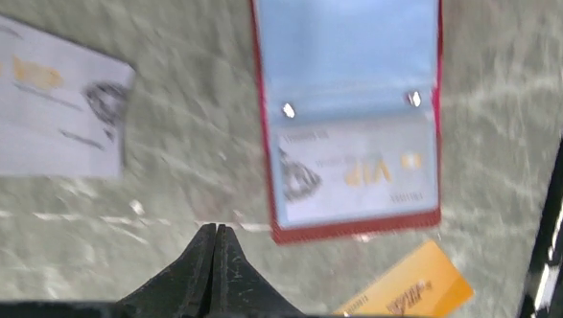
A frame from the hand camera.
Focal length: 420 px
The distance from the camera to the surface at 40,48 comes out to 21.5 cm.
The distance from the camera to the surface at 457,299 comes out to 28.3 cm.
The distance from the camera to the surface at 35,182 comes out to 23.0 cm.
The distance from the camera to the surface at 396,145 comes out to 24.8 cm.
